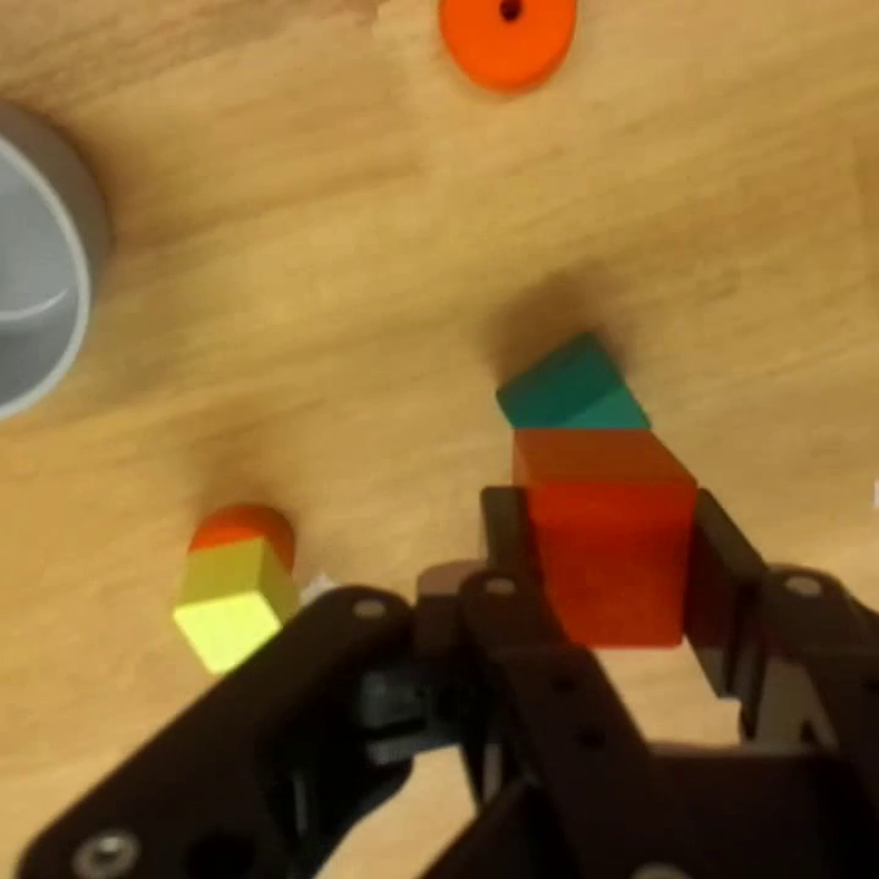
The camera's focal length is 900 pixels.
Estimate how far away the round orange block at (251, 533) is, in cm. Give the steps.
Actual size ≈ 3.4 cm
Endpoints: (201, 523), (294, 542)
Apparent size = √((294 − 201)² + (542 − 523)²) = 95 px
Depth = focal length × actual size / apparent size = 900 × 3.4 / 95 = 32.2 cm
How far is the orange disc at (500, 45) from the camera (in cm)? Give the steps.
Actual size ≈ 3.4 cm
Endpoints: (447, 45), (569, 45)
Apparent size = 569 − 447 = 122 px
Depth = focal length × actual size / apparent size = 900 × 3.4 / 122 = 25.1 cm
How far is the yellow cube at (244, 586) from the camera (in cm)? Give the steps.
Actual size ≈ 3.9 cm
Endpoints: (181, 630), (281, 562)
Apparent size = √((281 − 181)² + (630 − 562)²) = 121 px
Depth = focal length × actual size / apparent size = 900 × 3.9 / 121 = 29.0 cm
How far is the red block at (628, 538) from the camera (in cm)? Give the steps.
Actual size ≈ 2.7 cm
Endpoints: (535, 537), (690, 539)
Apparent size = √((690 − 535)² + (539 − 537)²) = 155 px
Depth = focal length × actual size / apparent size = 900 × 2.7 / 155 = 15.7 cm
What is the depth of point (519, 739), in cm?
9.0
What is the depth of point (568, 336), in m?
0.309
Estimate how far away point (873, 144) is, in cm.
28.8
